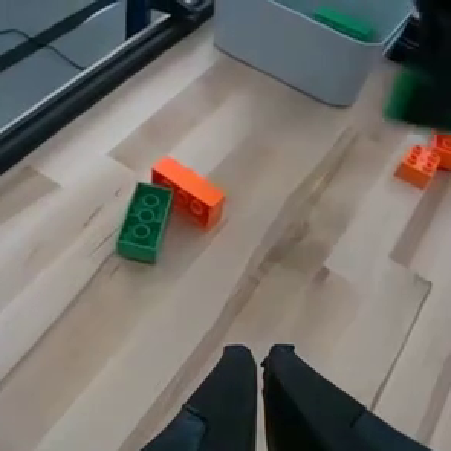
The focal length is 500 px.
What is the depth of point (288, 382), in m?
0.086
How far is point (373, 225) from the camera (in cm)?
45.0
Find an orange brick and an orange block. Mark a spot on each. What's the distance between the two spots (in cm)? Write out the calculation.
Orange brick: pixel (450, 152), depth: about 48.4 cm
Orange block: pixel (199, 197), depth: about 40.0 cm
Offset in the image plane: about 25.1 cm
Depth offset = 48.4 - 40.0 = 8.4 cm
Distance = sqrt(offset in the image plane^2 + depth offset^2) = sqrt(25.1^2 + 8.4^2) = 26.5 cm
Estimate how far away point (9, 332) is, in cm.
35.4
